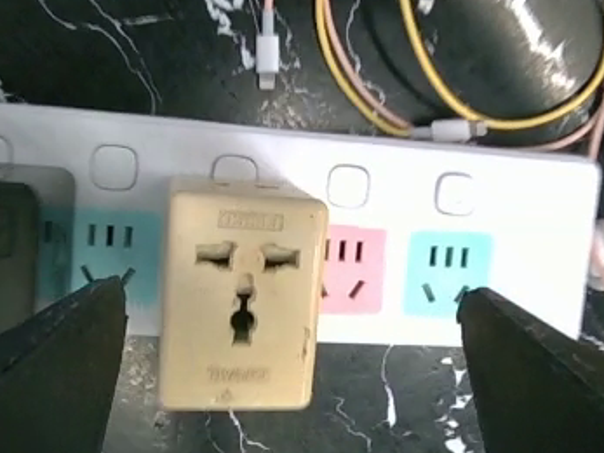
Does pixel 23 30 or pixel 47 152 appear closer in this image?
pixel 47 152

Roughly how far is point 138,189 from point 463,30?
0.485ft

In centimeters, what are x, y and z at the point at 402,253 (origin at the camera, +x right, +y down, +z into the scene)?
(3.8, 1.0, 25.6)

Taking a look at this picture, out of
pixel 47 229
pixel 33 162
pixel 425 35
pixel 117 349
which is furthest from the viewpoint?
pixel 425 35

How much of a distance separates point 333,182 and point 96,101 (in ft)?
0.314

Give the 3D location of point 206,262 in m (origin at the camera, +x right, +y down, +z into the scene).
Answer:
(-0.028, 0.010, 0.198)

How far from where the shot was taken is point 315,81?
27.2cm

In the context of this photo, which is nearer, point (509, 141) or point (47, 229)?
point (47, 229)

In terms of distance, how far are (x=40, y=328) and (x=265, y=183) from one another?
138 millimetres

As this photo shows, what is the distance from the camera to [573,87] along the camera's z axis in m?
0.291

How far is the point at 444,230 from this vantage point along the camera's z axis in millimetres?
258

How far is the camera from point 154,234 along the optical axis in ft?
0.786

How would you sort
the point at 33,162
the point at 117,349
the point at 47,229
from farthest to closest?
the point at 33,162, the point at 47,229, the point at 117,349

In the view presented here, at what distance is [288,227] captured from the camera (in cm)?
19.9

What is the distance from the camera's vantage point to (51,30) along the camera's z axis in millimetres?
252

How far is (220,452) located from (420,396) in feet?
0.294

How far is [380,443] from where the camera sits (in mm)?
300

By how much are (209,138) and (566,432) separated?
6.72 inches

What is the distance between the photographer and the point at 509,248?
26.3cm

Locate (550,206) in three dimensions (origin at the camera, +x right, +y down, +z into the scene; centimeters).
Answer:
(9.7, -0.8, 26.4)

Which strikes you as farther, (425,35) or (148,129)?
(425,35)

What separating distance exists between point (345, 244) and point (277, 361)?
0.062 m

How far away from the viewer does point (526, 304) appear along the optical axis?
0.880ft
